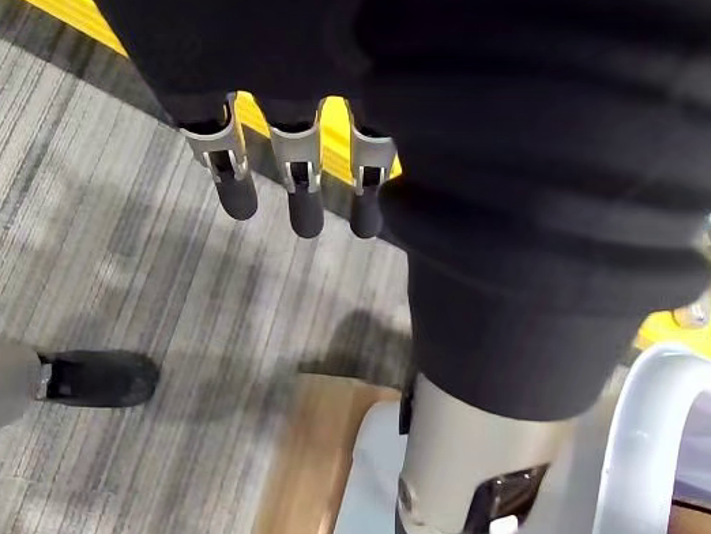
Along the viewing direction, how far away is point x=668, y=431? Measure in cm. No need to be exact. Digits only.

20

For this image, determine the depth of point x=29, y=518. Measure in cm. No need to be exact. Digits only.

50

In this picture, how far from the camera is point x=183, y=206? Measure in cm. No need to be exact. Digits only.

64

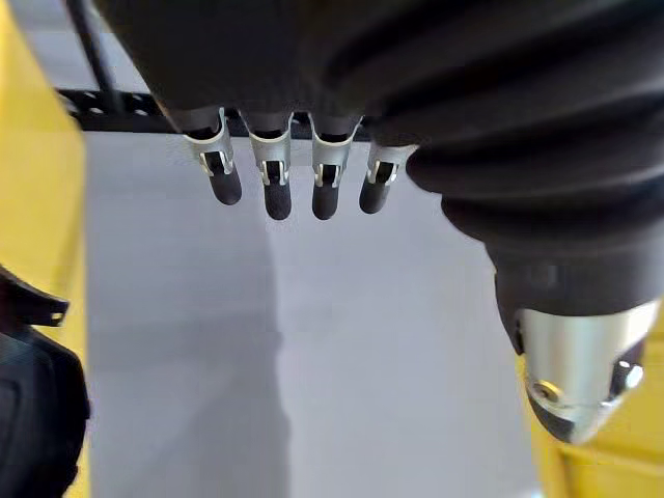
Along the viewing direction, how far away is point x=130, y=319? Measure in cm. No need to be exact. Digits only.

55

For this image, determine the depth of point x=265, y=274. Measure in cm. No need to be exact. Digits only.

65

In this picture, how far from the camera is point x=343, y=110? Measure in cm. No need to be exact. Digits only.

8

